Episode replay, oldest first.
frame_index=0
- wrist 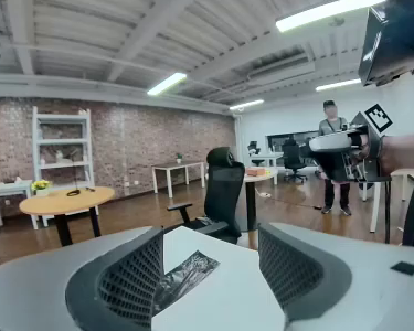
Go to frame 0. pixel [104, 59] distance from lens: 6.3 ft
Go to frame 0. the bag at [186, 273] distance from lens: 1.7 ft
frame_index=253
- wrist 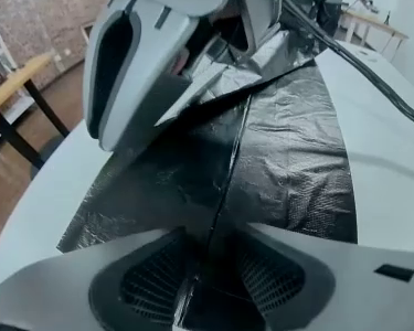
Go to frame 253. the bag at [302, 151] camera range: 0.5 ft
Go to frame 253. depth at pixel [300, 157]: 0.5 ft
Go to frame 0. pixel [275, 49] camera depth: 7.2 ft
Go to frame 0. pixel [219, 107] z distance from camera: 19.1 ft
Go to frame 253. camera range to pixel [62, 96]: 6.0 ft
